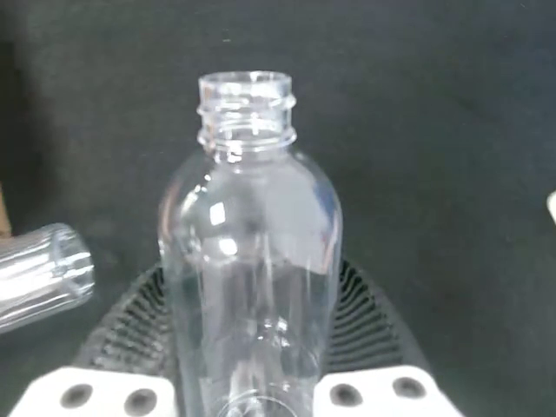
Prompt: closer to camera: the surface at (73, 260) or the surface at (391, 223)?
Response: the surface at (73, 260)

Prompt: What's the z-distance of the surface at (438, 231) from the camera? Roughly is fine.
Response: 215 millimeters

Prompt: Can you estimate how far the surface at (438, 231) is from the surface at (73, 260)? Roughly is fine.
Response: 186 millimeters

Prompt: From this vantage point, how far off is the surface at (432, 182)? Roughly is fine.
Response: 217 millimeters

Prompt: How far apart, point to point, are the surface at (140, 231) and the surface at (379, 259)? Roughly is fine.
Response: 129 millimeters

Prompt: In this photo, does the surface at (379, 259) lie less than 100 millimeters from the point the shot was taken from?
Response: no

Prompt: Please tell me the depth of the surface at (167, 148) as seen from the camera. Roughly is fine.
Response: 215 millimeters

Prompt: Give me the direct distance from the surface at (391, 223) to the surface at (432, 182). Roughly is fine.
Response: 32 millimeters

